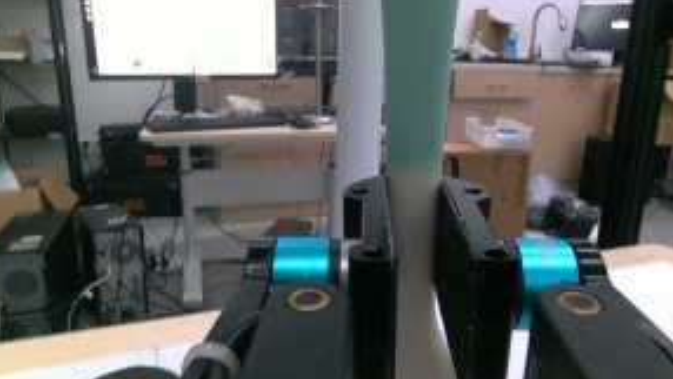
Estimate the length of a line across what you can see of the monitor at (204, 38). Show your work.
Actual size ≈ 60.6 cm
Edges: (84, 27), (276, 45)
Size in the image = sqrt((276 - 84)^2 + (45 - 27)^2) = 193 px
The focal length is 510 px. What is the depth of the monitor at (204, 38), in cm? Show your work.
Distance from the camera = focal length * actual size / size in the image = 510 * 60.6 / 193 = 160.1 cm
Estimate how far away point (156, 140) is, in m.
1.50
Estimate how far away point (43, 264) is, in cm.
139.7
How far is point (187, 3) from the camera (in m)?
1.65
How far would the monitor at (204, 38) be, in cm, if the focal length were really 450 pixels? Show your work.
Distance from the camera = focal length * actual size / size in the image = 450 * 60.6 / 193 = 141.3 cm
